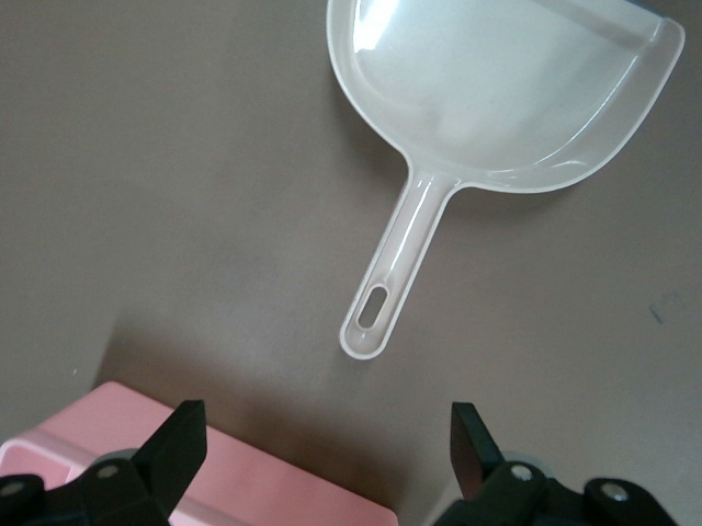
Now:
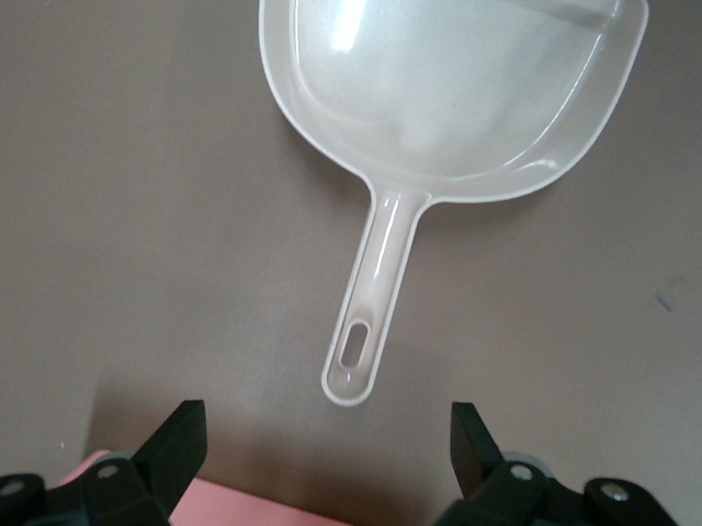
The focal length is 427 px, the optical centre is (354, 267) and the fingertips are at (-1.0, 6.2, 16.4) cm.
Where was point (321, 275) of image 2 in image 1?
[345, 244]
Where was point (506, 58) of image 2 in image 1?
[546, 66]
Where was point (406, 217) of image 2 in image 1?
[436, 198]
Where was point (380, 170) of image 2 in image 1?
[416, 152]
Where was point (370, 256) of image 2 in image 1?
[398, 229]
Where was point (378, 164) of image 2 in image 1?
[415, 147]
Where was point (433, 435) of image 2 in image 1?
[425, 410]
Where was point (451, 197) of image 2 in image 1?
[480, 184]
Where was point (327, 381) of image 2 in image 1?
[345, 335]
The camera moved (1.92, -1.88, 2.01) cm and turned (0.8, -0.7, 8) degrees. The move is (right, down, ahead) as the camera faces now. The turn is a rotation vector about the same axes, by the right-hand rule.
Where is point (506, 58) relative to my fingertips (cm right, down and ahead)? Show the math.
Match in image 1: (546, 66)
Lens distortion: small, but the shift is too small to rely on once the turn is undone
Depth by eye ~ 28.8 cm
Right of the camera ~ 10.4 cm
Down from the camera ~ -14.3 cm
Offset = (right, down, depth) - fingertips = (10.4, -14.3, 28.8) - (-1.0, 6.2, 16.4) = (11.4, -20.5, 12.4) cm
Between the fingers? no
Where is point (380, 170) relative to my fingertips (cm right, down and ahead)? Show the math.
Match in image 1: (416, 152)
Lens distortion: small
Corrected for the turn = (416, 152) rotated by (-0.8, 0.7, -8) degrees = (405, 150)
Shift in x = 405 - 380 = 25 px
Pixels from centre = 405 - 354 = 51 px
Depth = (focal length * move right - pixels from centre * move ahead) / shift = (427 * 1.92 - 51 * 2.01) / 25 = (819.84 - 102.51) / 25 = 717.33 / 25 = 28.7 cm
Right of the camera = (x - centre x) * depth / focal length = (380 - 354) * 28.7 / 427 = 1.7 cm
Down from the camera = (y - centre y) * depth / focal length = (170 - 267) * 28.7 / 427 = -6.5 cm
Offset = (right, down, depth) - fingertips = (1.7, -6.5, 28.7) - (-1.0, 6.2, 16.4) = (2.7, -12.7, 12.3) cm
Between the fingers? no
